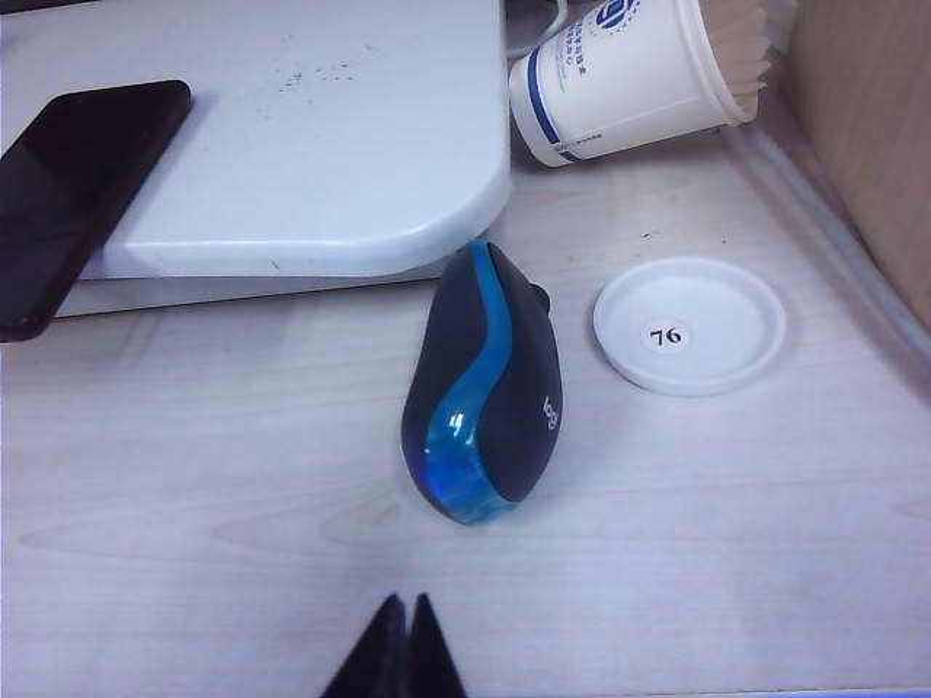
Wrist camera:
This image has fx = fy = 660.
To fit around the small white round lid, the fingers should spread 7.0 centimetres.
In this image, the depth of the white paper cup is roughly 27.1 centimetres.
